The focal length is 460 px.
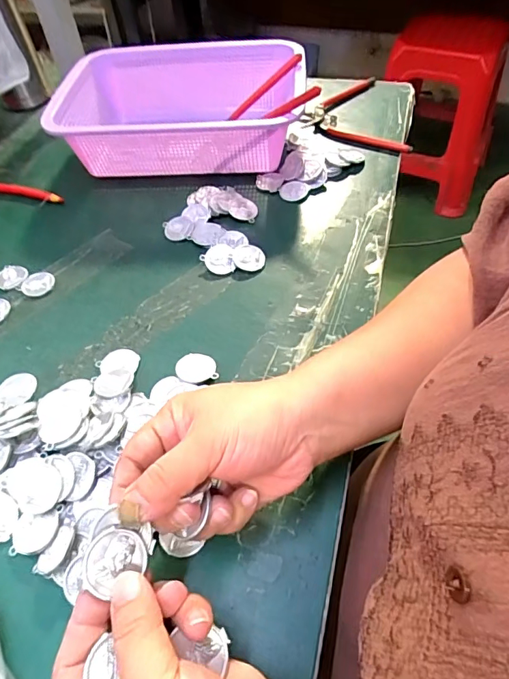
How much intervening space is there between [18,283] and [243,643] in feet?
1.14

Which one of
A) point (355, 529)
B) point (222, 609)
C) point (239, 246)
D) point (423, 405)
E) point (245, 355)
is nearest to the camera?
point (423, 405)

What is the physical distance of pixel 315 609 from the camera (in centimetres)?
25.0

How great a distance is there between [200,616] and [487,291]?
228 millimetres

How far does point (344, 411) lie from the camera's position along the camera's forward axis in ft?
0.84

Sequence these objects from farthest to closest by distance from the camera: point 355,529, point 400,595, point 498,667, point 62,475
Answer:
point 355,529, point 62,475, point 400,595, point 498,667

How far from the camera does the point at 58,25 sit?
21.48 inches

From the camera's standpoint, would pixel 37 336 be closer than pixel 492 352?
No

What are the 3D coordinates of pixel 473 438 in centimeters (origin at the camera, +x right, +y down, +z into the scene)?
(9.1, 4.1, 19.1)

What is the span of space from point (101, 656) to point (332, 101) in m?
0.61

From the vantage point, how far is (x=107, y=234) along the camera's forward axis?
45.5 centimetres

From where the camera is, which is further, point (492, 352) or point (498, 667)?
point (492, 352)

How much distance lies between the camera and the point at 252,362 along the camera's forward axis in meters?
0.35

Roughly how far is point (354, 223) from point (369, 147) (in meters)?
0.13

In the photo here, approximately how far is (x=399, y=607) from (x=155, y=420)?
0.479 ft

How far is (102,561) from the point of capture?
20.8 cm

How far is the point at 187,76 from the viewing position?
0.56 meters

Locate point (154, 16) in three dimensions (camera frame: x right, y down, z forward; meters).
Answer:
(-0.374, -1.210, 1.701)

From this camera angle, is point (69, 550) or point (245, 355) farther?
point (245, 355)

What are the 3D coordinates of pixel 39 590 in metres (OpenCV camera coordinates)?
(-0.125, 0.145, 0.263)

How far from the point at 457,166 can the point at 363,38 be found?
2.749 ft

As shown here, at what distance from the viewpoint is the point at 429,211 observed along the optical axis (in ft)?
5.21

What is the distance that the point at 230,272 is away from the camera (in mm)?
409
